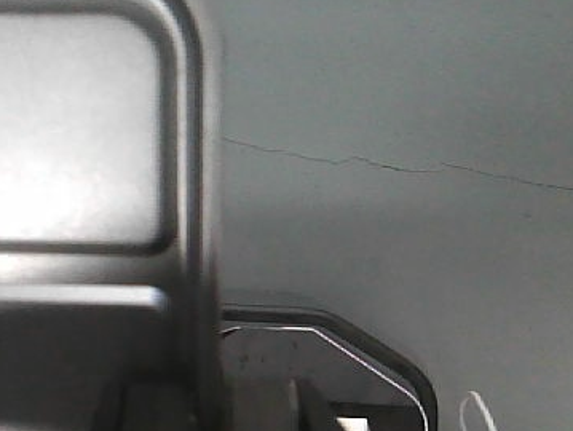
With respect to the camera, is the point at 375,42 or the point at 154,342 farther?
the point at 375,42

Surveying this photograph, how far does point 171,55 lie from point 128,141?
0.015m

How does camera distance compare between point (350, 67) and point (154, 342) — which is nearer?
point (154, 342)

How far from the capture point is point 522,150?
3.089ft

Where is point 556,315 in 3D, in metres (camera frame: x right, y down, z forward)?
(0.305, 0.114, 0.945)

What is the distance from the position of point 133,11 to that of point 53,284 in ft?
0.148

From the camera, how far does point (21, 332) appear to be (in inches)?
4.80

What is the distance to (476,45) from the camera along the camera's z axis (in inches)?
37.99

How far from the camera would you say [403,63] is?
946 millimetres

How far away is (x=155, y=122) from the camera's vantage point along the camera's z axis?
4.99 inches

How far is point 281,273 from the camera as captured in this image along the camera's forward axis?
1.021 meters

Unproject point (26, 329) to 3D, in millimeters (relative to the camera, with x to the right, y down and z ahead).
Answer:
(-41, 18, 122)

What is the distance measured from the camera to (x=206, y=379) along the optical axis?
0.382 feet

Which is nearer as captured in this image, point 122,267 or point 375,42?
point 122,267

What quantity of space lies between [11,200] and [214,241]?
0.108 ft

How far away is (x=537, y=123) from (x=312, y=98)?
25.9 centimetres

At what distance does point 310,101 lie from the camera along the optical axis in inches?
38.02
